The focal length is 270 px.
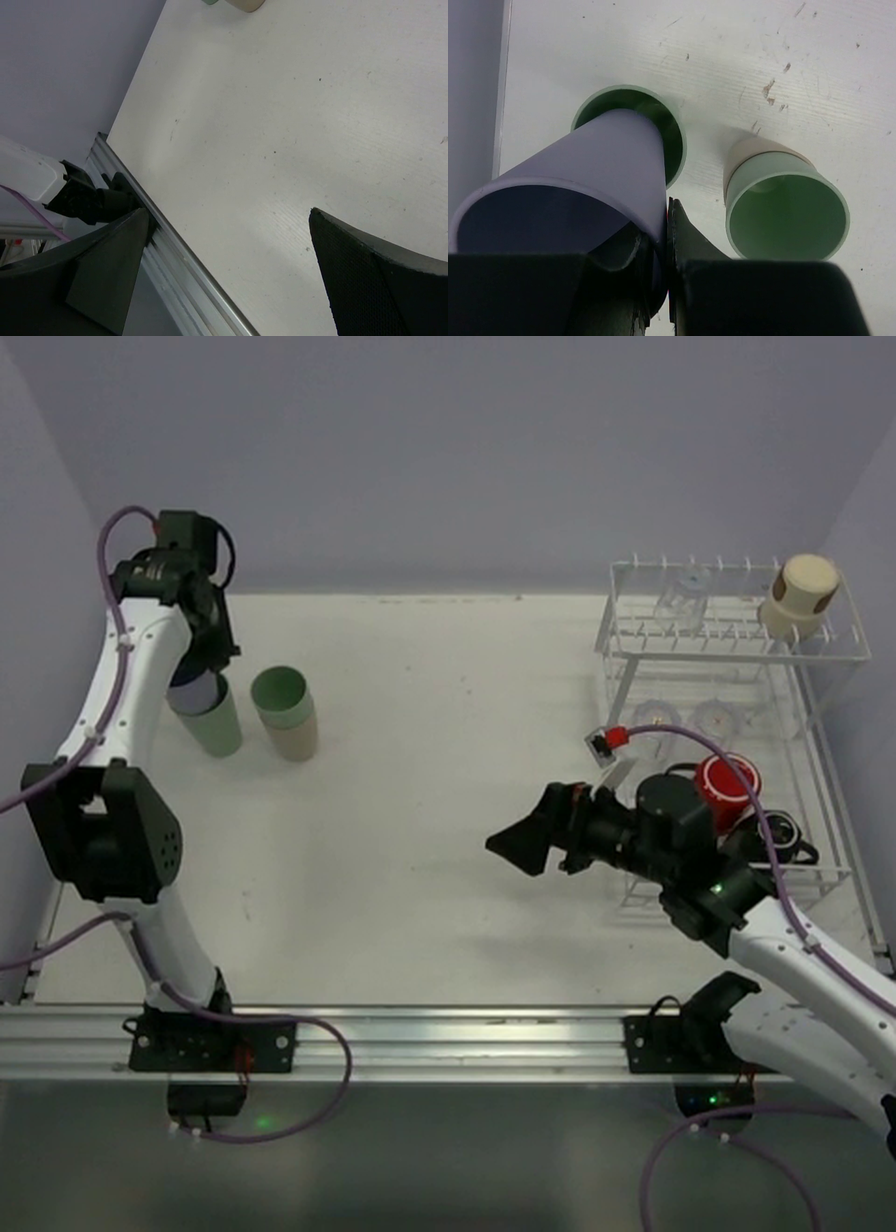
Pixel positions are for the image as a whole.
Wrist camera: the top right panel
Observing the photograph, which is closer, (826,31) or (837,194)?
(837,194)

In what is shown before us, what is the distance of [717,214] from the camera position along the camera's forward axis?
350mm

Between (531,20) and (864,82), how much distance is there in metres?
0.37

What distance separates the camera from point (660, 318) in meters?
0.41

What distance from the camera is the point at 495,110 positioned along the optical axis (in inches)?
13.51

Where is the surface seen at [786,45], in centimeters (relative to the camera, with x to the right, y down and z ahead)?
(11.6, -13.1, 28.4)

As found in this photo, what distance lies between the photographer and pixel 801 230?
0.22m

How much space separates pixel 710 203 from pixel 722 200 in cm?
1.5

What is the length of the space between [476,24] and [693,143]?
28.3cm

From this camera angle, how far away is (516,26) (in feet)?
1.01

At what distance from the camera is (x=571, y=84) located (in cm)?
32.0

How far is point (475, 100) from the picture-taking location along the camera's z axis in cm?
33.7

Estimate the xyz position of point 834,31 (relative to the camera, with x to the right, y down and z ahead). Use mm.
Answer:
(162, -142, 276)

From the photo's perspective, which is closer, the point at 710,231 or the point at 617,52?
the point at 617,52

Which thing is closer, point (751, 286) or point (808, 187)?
point (751, 286)

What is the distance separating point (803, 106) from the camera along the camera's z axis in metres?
0.30
